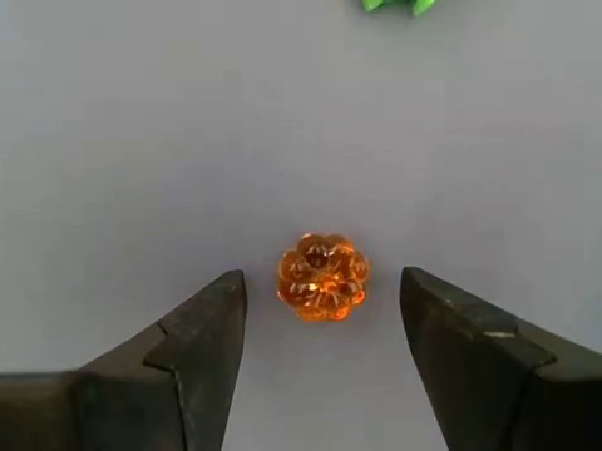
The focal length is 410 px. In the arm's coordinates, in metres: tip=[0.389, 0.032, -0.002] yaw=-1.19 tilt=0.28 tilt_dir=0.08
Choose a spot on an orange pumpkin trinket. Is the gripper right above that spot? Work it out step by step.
Orange pumpkin trinket: pixel (322, 277)
Where the gripper would land: (321, 293)
Offset right in the image ≈ -0.002 m
Offset up in the image ≈ 0.006 m
Image right, in the arm's axes = (cos(yaw), sin(yaw)) = (cos(-1.19), sin(-1.19)) = (0.372, -0.928)
Image up, in the arm's axes = (-sin(yaw), cos(yaw)) = (0.928, 0.372)
Move = offset right × image right + offset up × image up = -0.002 × (0.372, -0.928) + 0.006 × (0.928, 0.372) = (0.005, 0.004) m
Goal = tip + move = (0.389, 0.032) + (0.005, 0.004) = (0.394, 0.036) m
Length of the move = √(0.005² + 0.004²) = 0.006 m
Lined up (within 0.02 m)? 0.006 < 0.02, so yes
